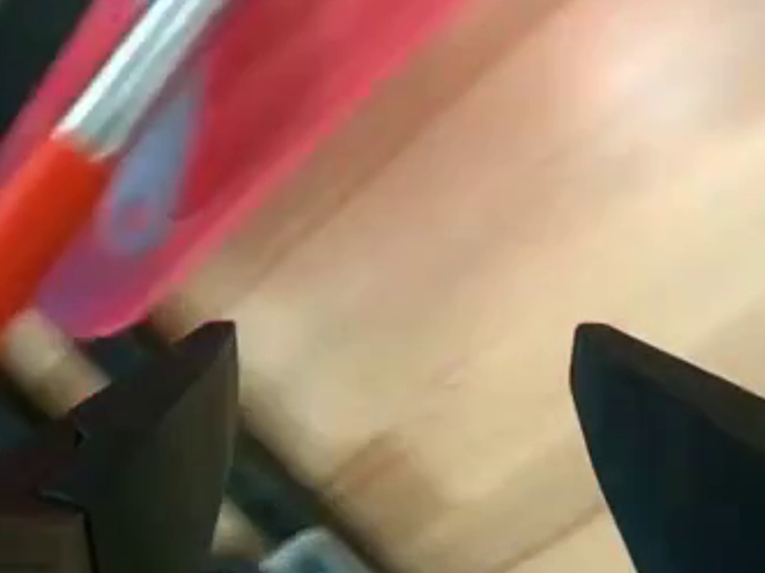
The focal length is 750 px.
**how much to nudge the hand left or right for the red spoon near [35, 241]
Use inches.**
left by 3.1

